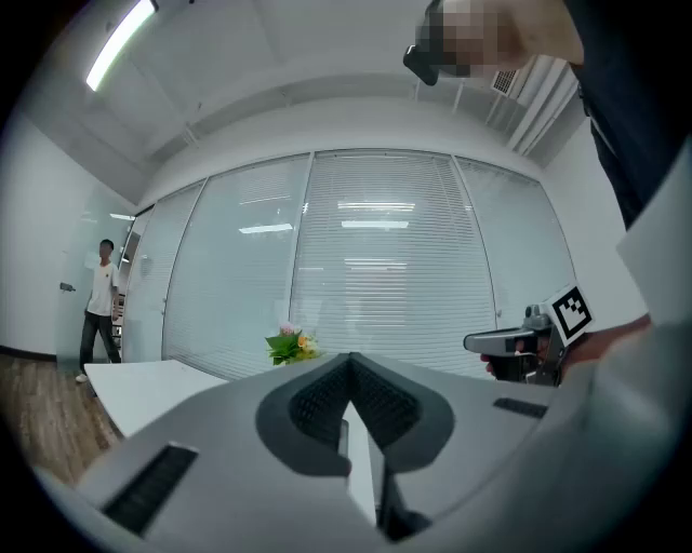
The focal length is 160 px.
[request] In terms of distance from the camera, does point column 304, row 159 exceed the flower bouquet near column 290, row 346?
[reply] Yes.
[request] In terms of distance from the camera, does point column 453, row 199 exceed point column 438, row 281?
[reply] Yes.
[request] In terms of distance from the camera, does point column 239, row 286 exceed point column 492, row 346?
[reply] Yes.
[request] In terms of distance from the camera, does point column 211, row 270 exceed point column 269, row 327?
[reply] Yes.
